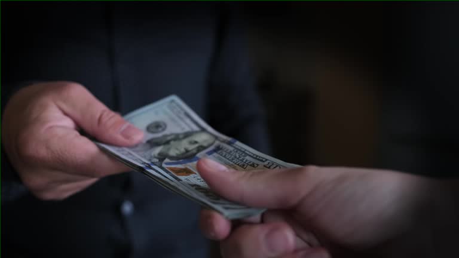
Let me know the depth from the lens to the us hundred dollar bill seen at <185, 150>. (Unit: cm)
38.2
